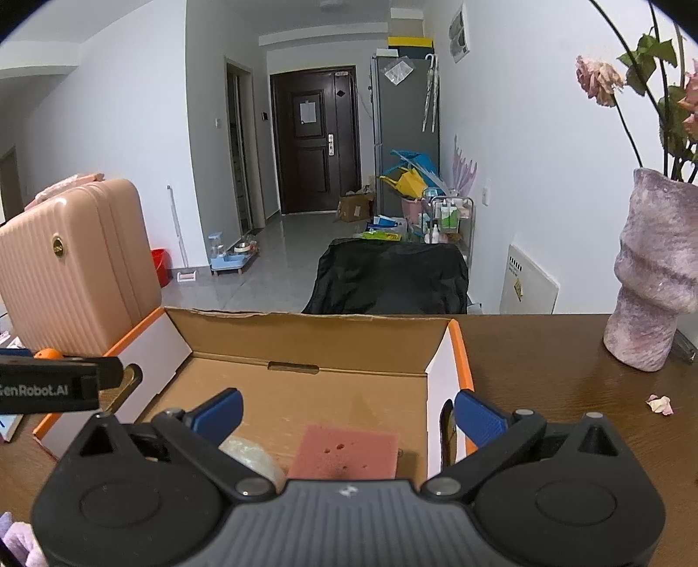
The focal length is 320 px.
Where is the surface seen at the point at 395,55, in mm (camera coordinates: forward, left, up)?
(2030, -375, 2147)

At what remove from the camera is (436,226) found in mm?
1722

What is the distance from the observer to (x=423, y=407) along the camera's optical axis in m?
0.29

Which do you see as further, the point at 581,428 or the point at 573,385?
the point at 573,385

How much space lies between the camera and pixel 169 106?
1.89 m

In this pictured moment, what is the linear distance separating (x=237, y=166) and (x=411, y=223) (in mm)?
2076

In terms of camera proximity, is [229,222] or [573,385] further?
[229,222]

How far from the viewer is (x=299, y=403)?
0.30 m

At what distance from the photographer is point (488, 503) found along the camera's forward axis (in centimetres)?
4.8

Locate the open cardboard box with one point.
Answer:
(305, 340)

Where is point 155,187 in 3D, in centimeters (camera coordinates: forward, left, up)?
(223.2, 164.1, 107.6)

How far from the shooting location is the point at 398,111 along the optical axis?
2.29 metres

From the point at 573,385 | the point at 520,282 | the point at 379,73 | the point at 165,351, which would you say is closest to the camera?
the point at 573,385

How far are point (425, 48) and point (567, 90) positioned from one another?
2.17 meters

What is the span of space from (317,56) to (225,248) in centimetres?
294.2

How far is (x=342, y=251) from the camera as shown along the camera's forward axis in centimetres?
107.6

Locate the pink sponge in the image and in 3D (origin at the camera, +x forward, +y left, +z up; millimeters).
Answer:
(344, 451), at (211, 4, -94)

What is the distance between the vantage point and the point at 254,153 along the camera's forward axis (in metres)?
3.34

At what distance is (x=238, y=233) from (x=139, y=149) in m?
1.43

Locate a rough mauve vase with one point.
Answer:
(655, 279)
